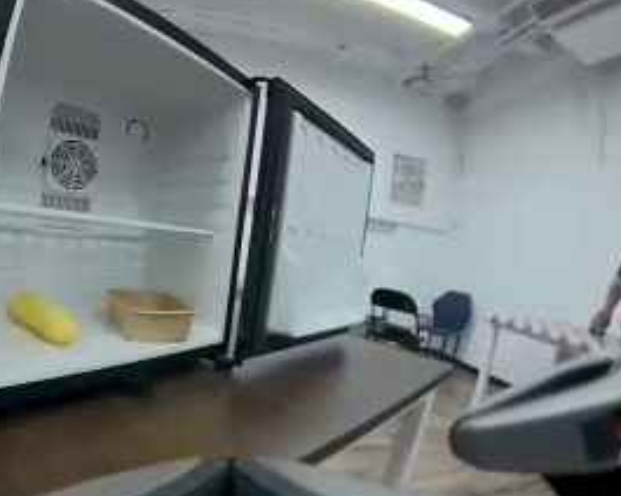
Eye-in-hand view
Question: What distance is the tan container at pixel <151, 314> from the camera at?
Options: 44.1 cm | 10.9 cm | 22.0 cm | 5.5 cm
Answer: 44.1 cm

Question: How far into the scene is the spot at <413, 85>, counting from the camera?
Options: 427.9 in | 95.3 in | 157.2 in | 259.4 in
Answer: 157.2 in

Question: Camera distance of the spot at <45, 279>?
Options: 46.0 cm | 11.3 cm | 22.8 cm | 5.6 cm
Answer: 46.0 cm

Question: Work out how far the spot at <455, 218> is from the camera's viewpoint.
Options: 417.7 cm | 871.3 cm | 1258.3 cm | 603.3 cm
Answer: 417.7 cm

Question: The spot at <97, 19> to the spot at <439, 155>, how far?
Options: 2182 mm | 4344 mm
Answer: 4344 mm

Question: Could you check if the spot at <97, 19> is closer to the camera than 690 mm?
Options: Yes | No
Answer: Yes

